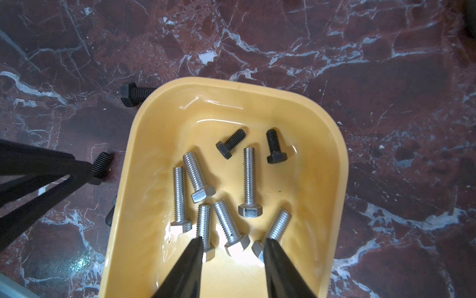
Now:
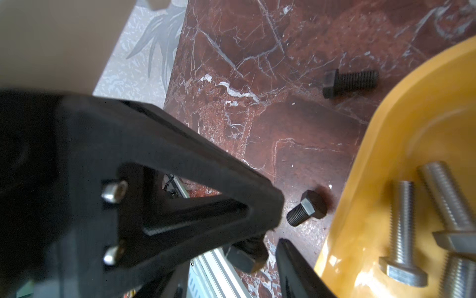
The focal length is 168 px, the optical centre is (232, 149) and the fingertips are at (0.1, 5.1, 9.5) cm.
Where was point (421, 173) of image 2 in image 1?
[183, 159]
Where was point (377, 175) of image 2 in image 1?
[157, 161]
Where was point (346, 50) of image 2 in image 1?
[142, 68]
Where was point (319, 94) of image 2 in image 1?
[122, 103]
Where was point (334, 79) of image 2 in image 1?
[129, 91]
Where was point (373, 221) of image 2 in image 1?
[167, 199]
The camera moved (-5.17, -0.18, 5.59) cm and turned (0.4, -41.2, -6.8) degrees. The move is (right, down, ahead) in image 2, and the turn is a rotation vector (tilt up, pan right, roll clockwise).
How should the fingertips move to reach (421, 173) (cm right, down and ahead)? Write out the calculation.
Same point in image 1: (183, 159)
Lens distortion: small
Corrected for the turn = (183, 159) rotated by (-0.4, 41.2, 6.8) degrees = (309, 162)
Parallax in x = 309 - 421 = -112 px
Pixels from centre = 309 - 232 = 77 px
Depth = (focal length * move right - pixels from centre * move ahead) / parallax = (168 * (-5.17) - 77 * 5.59) / (-112) = (-868.56 - 430.43) / (-112) = -1298.99 / (-112) = 11.6 cm
Right of the camera: about 13.2 cm
Down from the camera: about 1.5 cm
Offset = (right, down, depth) - fingertips = (13.2, 1.5, 11.6) - (0.1, 5.1, 9.5) = (13.1, -3.6, 2.1) cm
Between the fingers? no
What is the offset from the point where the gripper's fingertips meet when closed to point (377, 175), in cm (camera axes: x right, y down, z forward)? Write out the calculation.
Same point in image 1: (157, 161)
Lens distortion: small
Corrected for the turn = (157, 161) rotated by (-0.4, 41.2, 6.8) degrees = (283, 160)
Parallax in x = 283 - 377 = -94 px
Pixels from centre = 283 - 232 = 51 px
Depth = (focal length * move right - pixels from centre * move ahead) / parallax = (168 * (-5.17) - 51 * 5.59) / (-94) = (-868.56 - 285.09) / (-94) = -1153.65 / (-94) = 12.3 cm
Right of the camera = (x - centre x) * depth / focal length = (377 - 232) * 12.3 / 168 = 10.6 cm
Down from the camera = (y - centre y) * depth / focal length = (175 - 149) * 12.3 / 168 = 1.9 cm
Offset = (right, down, depth) - fingertips = (10.6, 1.9, 12.3) - (0.1, 5.1, 9.5) = (10.5, -3.2, 2.8) cm
Between the fingers? no
